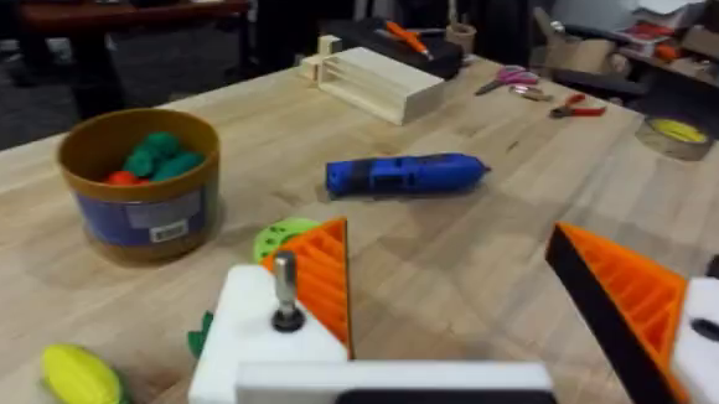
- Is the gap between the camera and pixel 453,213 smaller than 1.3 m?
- Yes
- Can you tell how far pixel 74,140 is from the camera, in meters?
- Around 0.410 m.
